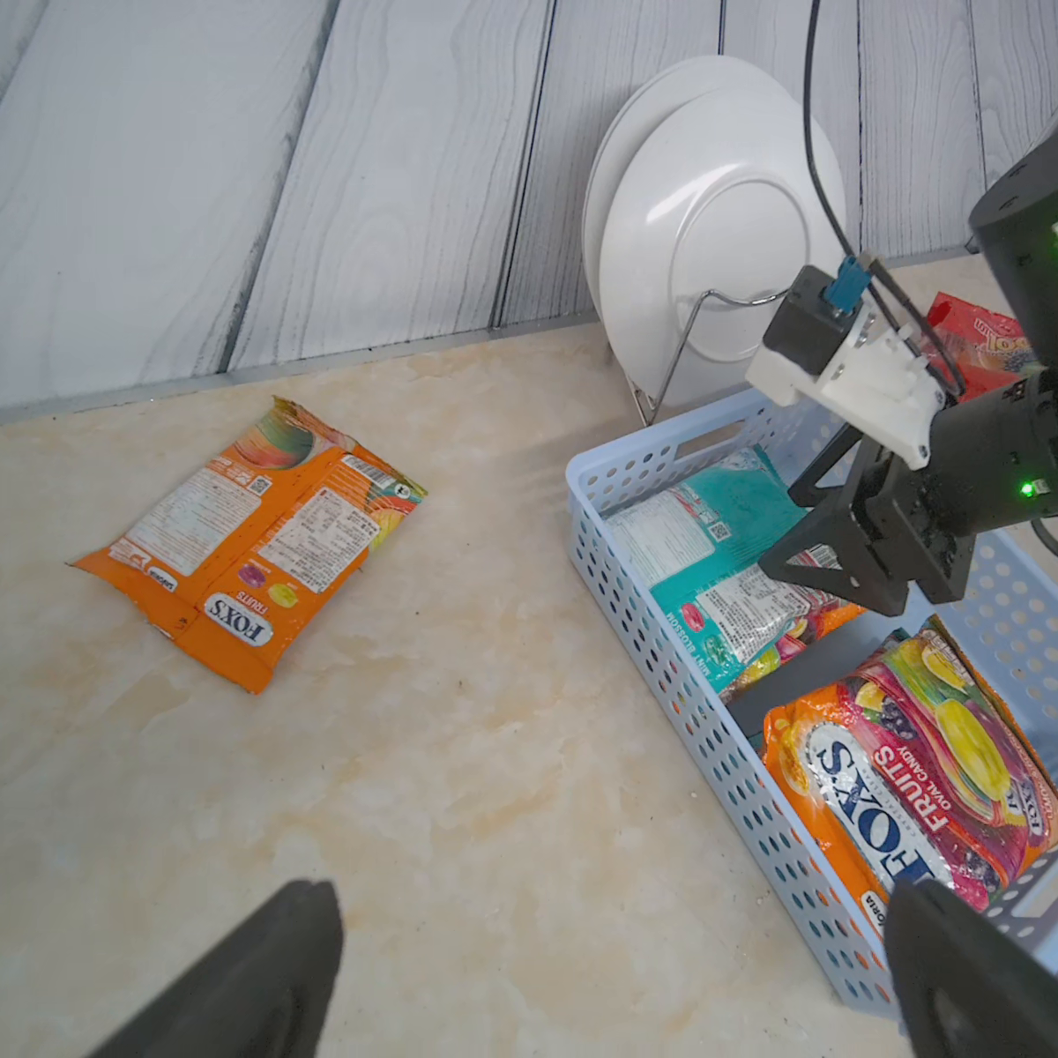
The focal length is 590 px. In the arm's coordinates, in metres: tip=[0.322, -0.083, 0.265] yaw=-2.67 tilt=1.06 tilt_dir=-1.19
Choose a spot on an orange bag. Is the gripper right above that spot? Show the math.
Orange bag: pixel (254, 541)
Where the gripper would land: (516, 951)
Offset right in the picture ~ -0.178 m
Offset up in the picture ~ 0.201 m
Picture right, in the arm's axes = (cos(yaw), sin(yaw)) = (cos(-2.67), sin(-2.67)) = (-0.891, -0.454)
Picture up, in the arm's axes = (-sin(yaw), cos(yaw)) = (0.454, -0.891)
Move = offset right * picture right + offset up * picture up = -0.178 * (-0.891, -0.454) + 0.201 * (0.454, -0.891) = (0.250, -0.098) m
Target = tip + move = (0.322, -0.083) + (0.250, -0.098) = (0.572, -0.181) m
Length of the move = sqrt(0.250**2 + (-0.098)**2) = 0.269 m
Lined up (within 0.02 m)? 0.269 >= 0.02, so no
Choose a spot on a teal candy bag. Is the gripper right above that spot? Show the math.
Teal candy bag: pixel (695, 534)
Where the gripper would land: (516, 951)
Offset right in the picture ~ 0.100 m
Offset up in the picture ~ 0.218 m
Picture right, in the arm's axes = (cos(yaw), sin(yaw)) = (cos(-2.67), sin(-2.67)) = (-0.891, -0.454)
Picture up, in the arm's axes = (-sin(yaw), cos(yaw)) = (0.454, -0.891)
Move = offset right * picture right + offset up * picture up = 0.100 * (-0.891, -0.454) + 0.218 * (0.454, -0.891) = (0.010, -0.240) m
Target = tip + move = (0.322, -0.083) + (0.010, -0.240) = (0.332, -0.323) m
Length of the move = sqrt(0.010**2 + (-0.240)**2) = 0.240 m
Lined up (within 0.02 m)? 0.240 >= 0.02, so no
